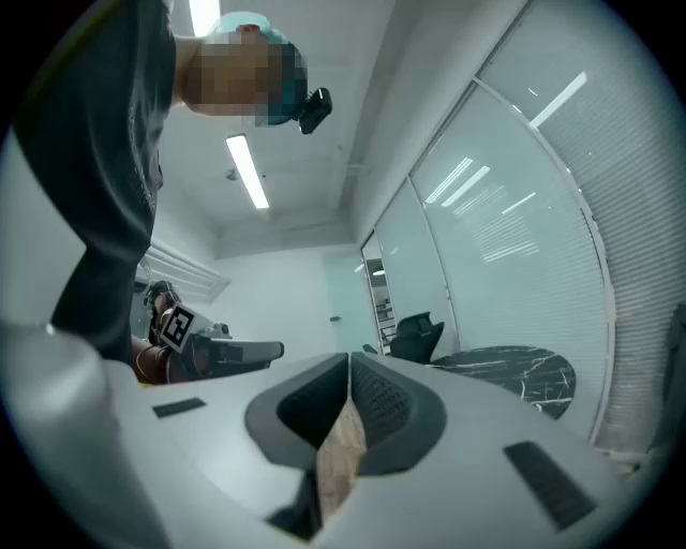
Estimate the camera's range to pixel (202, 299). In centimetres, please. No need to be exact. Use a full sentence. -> From where the picture was taken, pixel (202, 299) is about 270 centimetres away.
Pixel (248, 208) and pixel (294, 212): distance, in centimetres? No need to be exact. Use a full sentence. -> The distance separating pixel (248, 208) and pixel (294, 212) is roughly 107 centimetres.
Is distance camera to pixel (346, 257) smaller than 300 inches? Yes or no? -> yes
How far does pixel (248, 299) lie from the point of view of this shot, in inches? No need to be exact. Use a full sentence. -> The distance from the camera to pixel (248, 299) is 116 inches.
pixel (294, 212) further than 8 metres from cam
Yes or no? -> no
